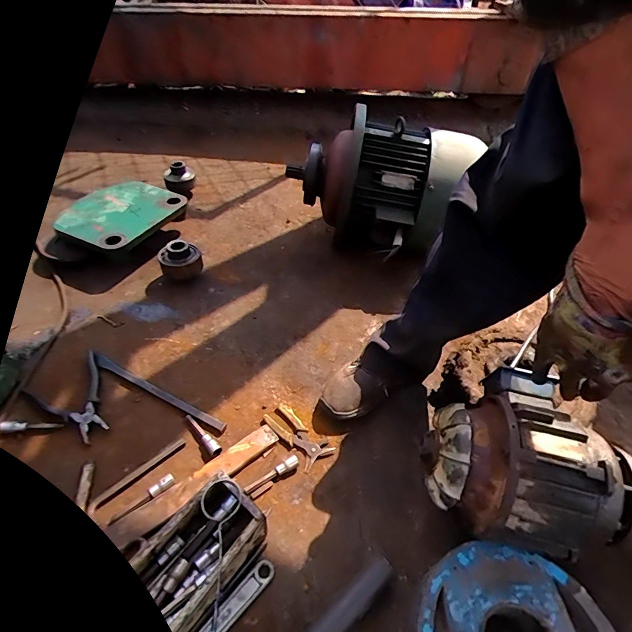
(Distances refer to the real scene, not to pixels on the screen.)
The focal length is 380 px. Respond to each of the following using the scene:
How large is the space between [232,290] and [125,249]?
0.29 m

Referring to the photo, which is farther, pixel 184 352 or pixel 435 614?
pixel 184 352

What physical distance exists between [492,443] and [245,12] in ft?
4.67

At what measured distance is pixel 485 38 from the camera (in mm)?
1395

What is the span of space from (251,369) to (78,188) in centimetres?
109.6

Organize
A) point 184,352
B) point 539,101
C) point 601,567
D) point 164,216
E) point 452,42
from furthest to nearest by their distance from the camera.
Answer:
point 452,42 > point 164,216 > point 184,352 > point 601,567 > point 539,101

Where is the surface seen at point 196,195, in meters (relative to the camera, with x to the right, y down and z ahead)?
(-0.382, -0.386, 1.213)

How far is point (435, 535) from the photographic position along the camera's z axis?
23.48 inches

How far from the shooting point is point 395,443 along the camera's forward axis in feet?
2.33

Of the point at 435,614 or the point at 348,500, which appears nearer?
the point at 435,614

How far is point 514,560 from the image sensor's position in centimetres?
51.3

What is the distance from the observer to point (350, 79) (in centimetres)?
141.6

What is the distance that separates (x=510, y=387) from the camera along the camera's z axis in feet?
1.91

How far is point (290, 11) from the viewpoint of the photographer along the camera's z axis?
1316 mm

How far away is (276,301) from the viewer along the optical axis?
3.157 ft

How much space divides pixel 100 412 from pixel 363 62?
1.42m

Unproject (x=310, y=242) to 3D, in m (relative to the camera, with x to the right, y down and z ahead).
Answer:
(-0.016, -0.219, 1.132)

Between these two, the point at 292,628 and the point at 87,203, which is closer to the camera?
the point at 292,628

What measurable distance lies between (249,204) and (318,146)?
371 mm

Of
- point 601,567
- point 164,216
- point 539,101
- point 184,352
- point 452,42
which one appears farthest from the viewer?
point 452,42

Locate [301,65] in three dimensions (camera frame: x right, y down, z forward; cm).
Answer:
(-4.8, -84.9, 128.7)

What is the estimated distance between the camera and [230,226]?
115.4 centimetres

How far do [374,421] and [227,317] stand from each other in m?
0.42
